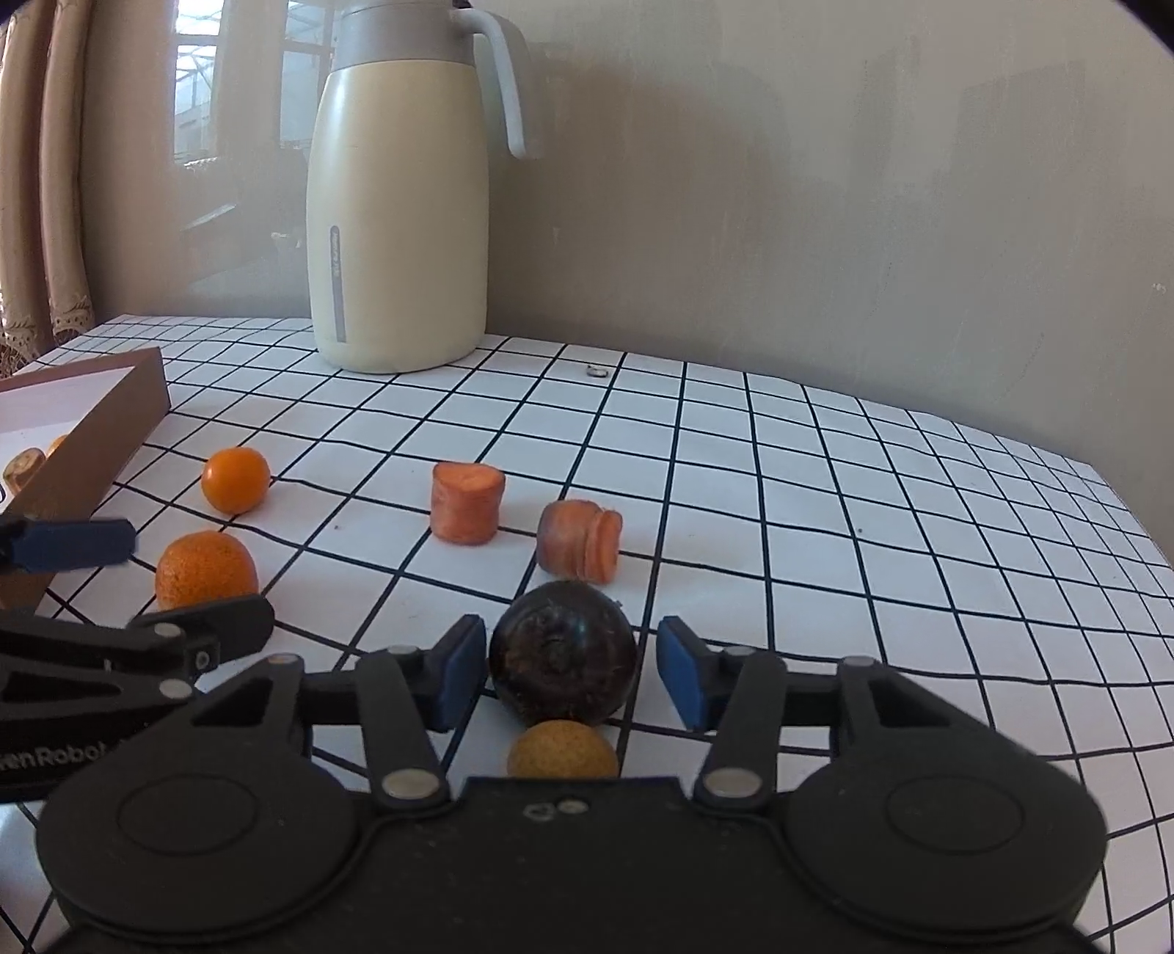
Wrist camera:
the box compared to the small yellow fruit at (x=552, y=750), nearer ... the small yellow fruit
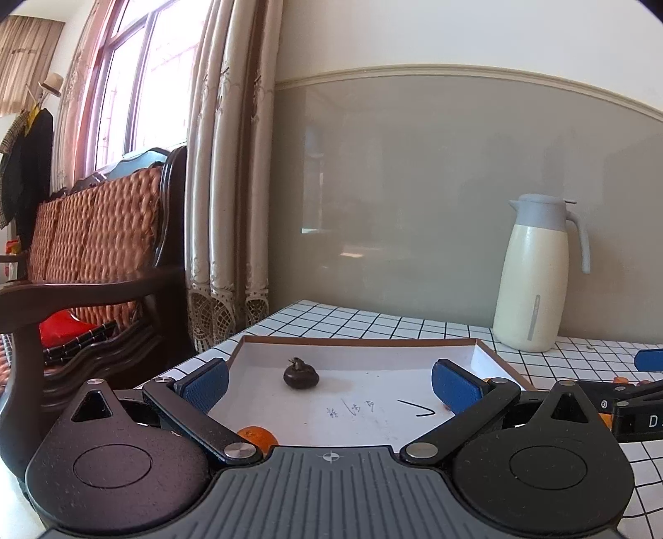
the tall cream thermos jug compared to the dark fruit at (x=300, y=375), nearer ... the dark fruit
